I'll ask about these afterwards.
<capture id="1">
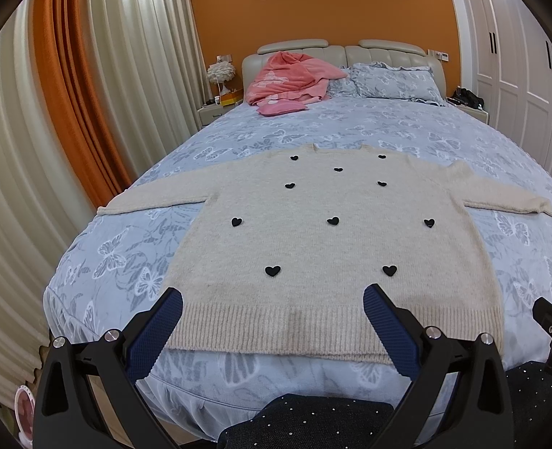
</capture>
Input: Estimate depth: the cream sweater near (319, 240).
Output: 31.6 centimetres
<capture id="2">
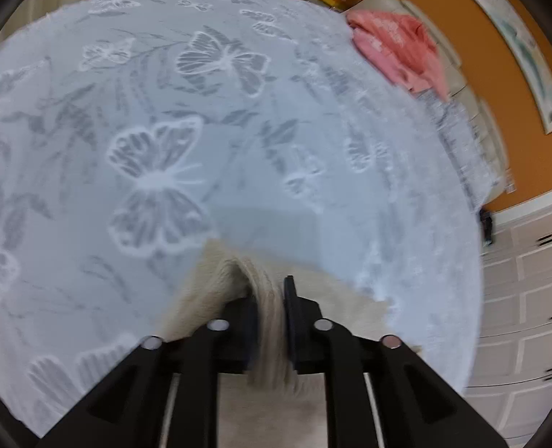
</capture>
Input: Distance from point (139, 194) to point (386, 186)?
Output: 33.2 centimetres
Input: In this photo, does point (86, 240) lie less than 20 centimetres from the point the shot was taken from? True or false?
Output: True
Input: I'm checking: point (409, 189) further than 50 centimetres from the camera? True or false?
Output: False
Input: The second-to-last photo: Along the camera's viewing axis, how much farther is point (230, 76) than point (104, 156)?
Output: 87.0 centimetres
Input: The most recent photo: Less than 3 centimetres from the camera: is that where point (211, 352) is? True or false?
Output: False
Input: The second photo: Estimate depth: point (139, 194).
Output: 13.3 centimetres
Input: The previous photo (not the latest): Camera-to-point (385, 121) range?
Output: 77.9 centimetres
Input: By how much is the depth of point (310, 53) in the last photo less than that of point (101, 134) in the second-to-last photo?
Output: 57.6 centimetres
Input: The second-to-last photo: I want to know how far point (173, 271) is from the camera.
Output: 31.0 centimetres
